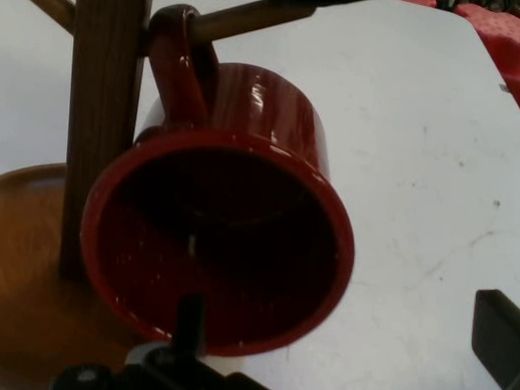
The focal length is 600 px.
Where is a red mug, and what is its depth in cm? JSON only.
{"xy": [219, 208], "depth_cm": 29.9}
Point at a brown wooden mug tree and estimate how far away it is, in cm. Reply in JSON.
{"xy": [17, 313], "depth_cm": 26.5}
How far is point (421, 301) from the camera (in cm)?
35.4
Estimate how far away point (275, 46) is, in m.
0.590
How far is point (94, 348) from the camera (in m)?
0.260
